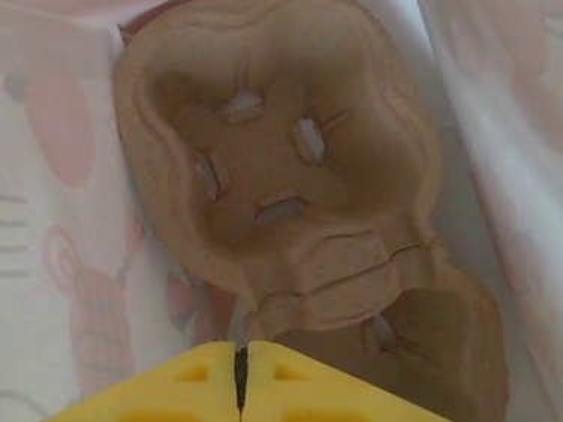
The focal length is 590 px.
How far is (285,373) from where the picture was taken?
0.083 meters

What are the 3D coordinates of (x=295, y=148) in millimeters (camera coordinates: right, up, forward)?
(5, 24, 229)

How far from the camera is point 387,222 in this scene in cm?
20.7

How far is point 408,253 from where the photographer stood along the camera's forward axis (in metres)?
0.207

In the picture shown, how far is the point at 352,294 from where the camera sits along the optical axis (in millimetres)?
198

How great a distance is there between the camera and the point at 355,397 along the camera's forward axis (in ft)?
0.246

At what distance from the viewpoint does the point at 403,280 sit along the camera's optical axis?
8.09 inches

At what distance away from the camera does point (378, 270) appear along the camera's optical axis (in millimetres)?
200

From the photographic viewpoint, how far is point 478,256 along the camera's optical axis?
0.819ft

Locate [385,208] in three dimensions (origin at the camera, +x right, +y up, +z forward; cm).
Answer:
(3.6, 0.1, 21.0)

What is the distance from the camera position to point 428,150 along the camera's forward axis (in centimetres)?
20.5
